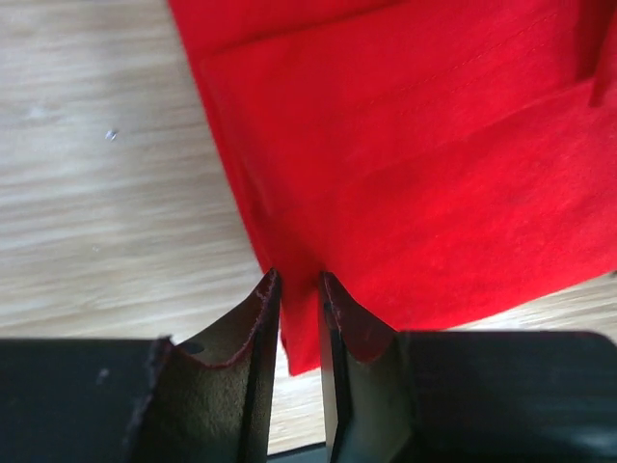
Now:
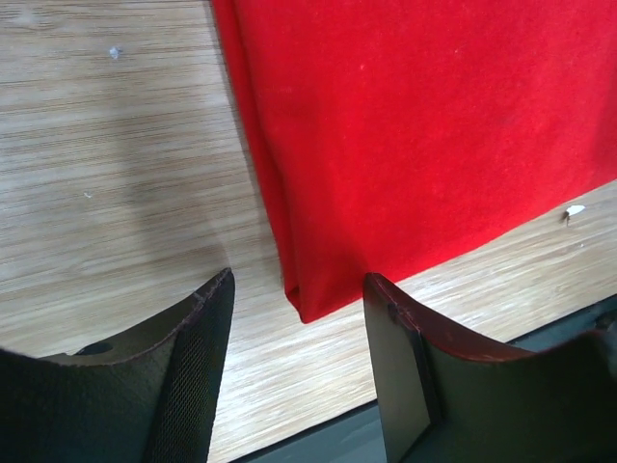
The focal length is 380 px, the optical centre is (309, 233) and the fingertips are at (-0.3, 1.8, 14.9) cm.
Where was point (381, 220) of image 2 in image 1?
[372, 288]
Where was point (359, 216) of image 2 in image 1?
[349, 284]
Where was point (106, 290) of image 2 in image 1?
[117, 322]
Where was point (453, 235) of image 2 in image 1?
[451, 307]
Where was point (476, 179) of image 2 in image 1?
[482, 256]
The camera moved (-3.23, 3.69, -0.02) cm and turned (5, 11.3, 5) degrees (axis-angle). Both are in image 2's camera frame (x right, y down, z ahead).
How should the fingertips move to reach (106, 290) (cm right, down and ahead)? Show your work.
In image 1: (117, 322)
Lens distortion: small
With the camera's turn undone = (117, 322) rotated by (-5, -11.3, -5) degrees = (15, 395)
Shift in y = 395 − 290 = 105 px
Pixels from centre = 395 − 233 = 162 px
Depth = (focal length × move down − pixels from centre × move ahead) ÷ shift = (380 × 3.69 − 162 × (-0.02)) ÷ 105 = (1402.2 − (-3.24)) ÷ 105 = 1405.44 ÷ 105 = 13.4 cm
Right of the camera = (x − centre x) × depth ÷ focal length = (106 − 309) × 13.4 ÷ 380 = -7.2 cm
Down from the camera = (y − centre y) × depth ÷ focal length = (290 − 233) × 13.4 ÷ 380 = 2.0 cm
From the fingertips = (right, down, depth) − fingertips = (-7.2, 2.0, 13.4) − (-0.3, 1.8, 14.9) = (-6.9, 0.2, -1.5) cm
Between the fingers? no
